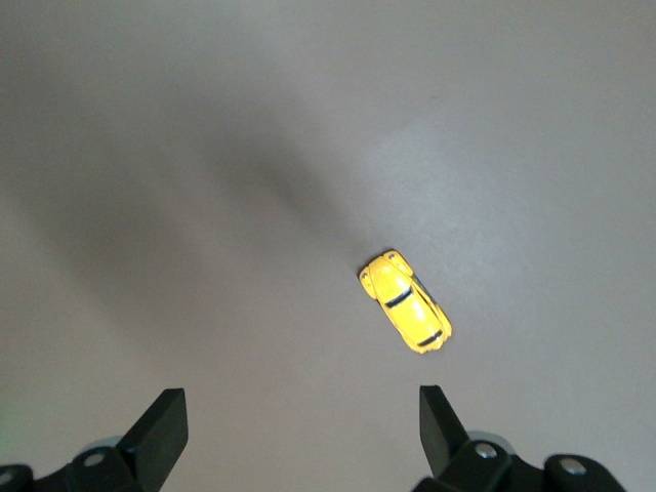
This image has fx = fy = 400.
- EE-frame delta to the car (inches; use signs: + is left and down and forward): -2.5, -0.4, 7.5
